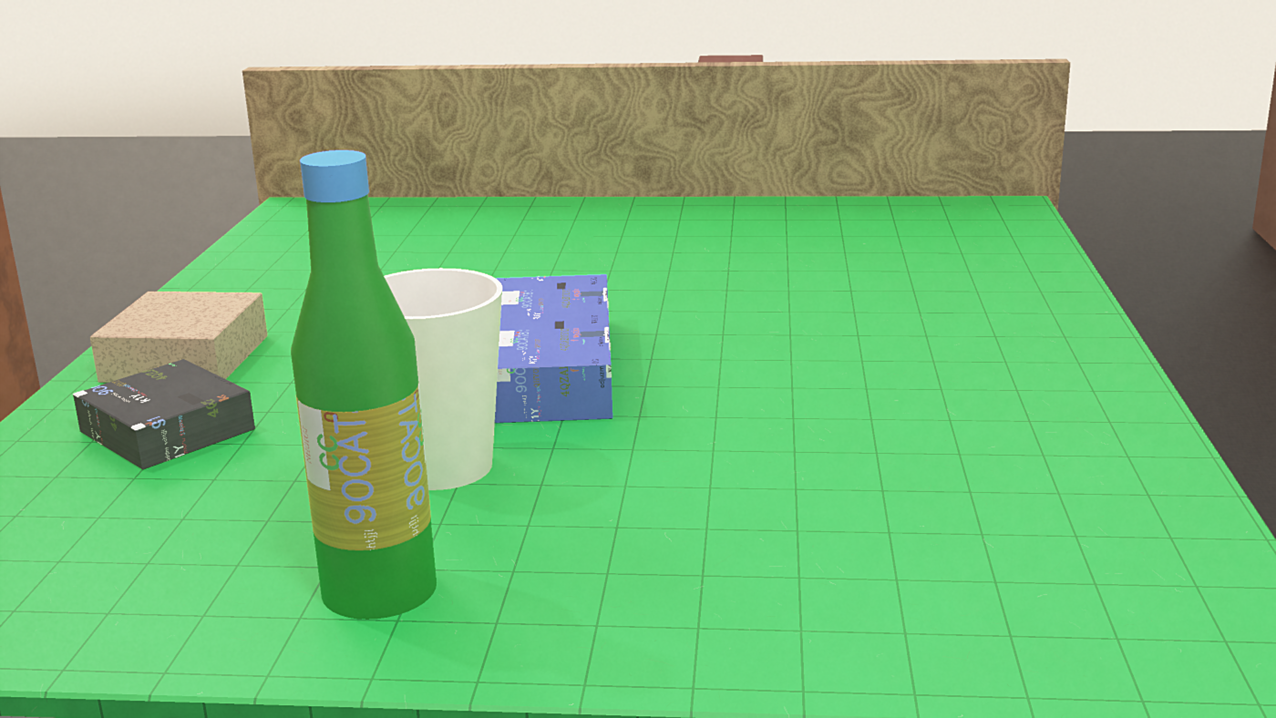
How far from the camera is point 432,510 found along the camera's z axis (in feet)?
2.723

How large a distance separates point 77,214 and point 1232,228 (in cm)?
355.1

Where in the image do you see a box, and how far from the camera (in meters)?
(554, 350), 0.952 meters

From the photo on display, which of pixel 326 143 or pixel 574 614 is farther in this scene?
pixel 326 143

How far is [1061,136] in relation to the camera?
1.389 m

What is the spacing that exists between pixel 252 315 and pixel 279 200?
42.9 cm

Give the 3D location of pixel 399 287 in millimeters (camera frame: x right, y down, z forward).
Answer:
(-146, -44, 875)

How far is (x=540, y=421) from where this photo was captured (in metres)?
0.942

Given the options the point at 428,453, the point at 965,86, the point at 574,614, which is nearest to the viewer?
the point at 574,614

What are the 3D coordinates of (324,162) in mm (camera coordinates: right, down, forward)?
(-144, -90, 656)

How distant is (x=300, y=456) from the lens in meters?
0.902

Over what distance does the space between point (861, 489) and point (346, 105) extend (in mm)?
805

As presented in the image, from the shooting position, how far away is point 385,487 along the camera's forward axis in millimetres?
698

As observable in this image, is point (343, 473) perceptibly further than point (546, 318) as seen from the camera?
No

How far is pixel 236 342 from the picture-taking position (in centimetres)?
104.1

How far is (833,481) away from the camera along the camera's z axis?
0.851 metres

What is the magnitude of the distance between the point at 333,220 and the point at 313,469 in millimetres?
127

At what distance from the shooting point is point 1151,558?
0.759 meters
